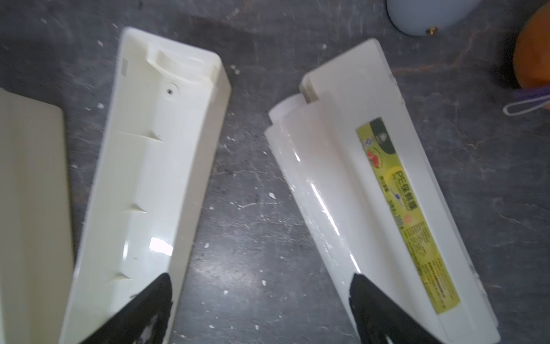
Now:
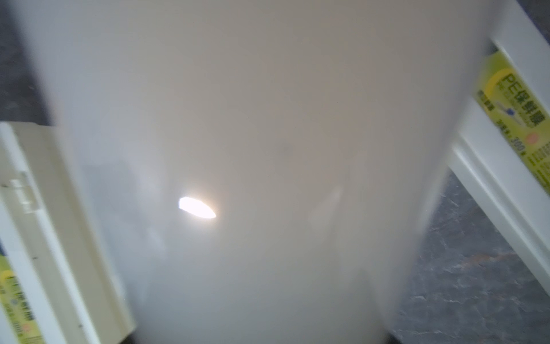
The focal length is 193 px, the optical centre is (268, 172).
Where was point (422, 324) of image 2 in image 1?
out of view
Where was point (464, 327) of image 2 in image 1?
out of view
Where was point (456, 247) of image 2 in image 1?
hidden
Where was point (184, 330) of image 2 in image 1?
moved
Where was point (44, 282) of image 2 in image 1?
out of view
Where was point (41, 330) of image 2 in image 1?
out of view
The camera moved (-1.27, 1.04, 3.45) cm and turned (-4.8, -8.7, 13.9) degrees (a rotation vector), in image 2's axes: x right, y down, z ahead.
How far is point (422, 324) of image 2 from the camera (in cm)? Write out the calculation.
Match in image 1: out of view, so can't triangulate
Depth by eye ≈ 21.5 cm
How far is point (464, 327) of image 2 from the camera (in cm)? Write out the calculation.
Match in image 1: out of view, so can't triangulate
Depth by eye ≈ 20.9 cm
